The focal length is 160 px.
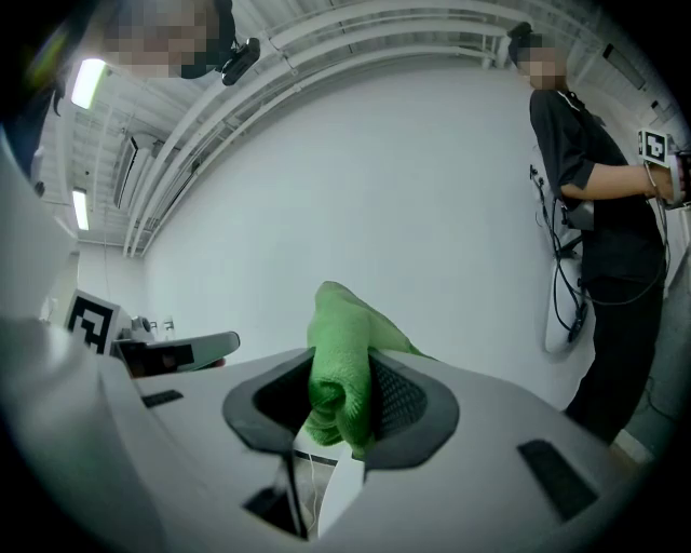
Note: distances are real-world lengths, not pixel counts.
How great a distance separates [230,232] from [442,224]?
127.5cm

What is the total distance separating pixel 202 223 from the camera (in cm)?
118.5

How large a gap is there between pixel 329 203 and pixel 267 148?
0.78 metres

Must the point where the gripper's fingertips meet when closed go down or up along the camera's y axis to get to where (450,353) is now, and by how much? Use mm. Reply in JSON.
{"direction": "down", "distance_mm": 270}

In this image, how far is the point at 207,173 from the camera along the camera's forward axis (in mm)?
1267

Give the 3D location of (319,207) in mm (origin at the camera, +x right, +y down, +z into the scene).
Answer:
(-124, -314, 769)

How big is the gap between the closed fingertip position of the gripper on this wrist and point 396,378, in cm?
4.9

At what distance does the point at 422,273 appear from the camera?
593 mm

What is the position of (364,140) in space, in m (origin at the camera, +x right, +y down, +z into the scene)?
(0.105, -0.679, 0.711)

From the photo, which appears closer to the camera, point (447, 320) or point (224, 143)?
point (447, 320)

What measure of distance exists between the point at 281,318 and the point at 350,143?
1004mm

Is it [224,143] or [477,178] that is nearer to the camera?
[477,178]

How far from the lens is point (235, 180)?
104.7cm

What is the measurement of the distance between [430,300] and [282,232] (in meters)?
0.78

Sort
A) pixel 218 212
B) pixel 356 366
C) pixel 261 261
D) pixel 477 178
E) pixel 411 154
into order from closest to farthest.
1. pixel 356 366
2. pixel 477 178
3. pixel 411 154
4. pixel 261 261
5. pixel 218 212

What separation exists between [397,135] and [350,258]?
26.49 inches

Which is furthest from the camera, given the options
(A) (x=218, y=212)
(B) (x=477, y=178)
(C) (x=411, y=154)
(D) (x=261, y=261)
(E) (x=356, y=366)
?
(A) (x=218, y=212)

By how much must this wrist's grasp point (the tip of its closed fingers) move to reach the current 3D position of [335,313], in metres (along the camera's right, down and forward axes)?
(0.001, -0.024, 0.003)

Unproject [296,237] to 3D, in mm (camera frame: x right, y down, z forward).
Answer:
(-244, -175, 804)

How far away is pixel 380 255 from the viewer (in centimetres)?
65.4

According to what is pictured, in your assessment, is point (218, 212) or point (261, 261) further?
point (218, 212)

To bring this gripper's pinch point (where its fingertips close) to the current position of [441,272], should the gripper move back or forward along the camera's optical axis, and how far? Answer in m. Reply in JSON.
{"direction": "forward", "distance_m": 0.463}

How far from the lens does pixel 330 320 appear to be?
0.11 metres

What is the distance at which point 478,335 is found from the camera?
1.637 feet

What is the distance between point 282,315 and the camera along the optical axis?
81.1cm

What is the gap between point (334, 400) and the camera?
0.261ft

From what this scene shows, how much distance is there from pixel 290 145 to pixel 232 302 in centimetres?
111.3
